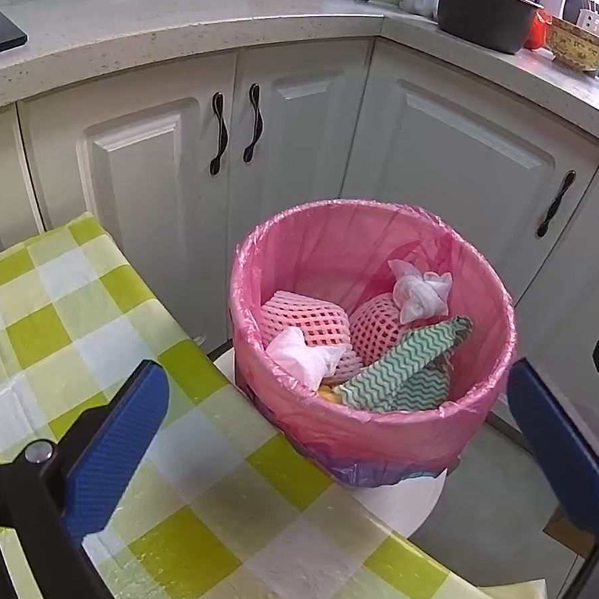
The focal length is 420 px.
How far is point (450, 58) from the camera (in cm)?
59.6
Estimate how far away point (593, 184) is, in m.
0.553
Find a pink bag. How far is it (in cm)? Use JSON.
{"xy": [331, 251], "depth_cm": 44.0}
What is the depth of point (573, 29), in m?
0.623
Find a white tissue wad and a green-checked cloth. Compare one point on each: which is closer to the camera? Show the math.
White tissue wad: pixel (420, 296), depth ≈ 37.8 cm
Green-checked cloth: pixel (226, 529), depth ≈ 22.8 cm
Comparison: 22.8 < 37.8
Closer: green-checked cloth
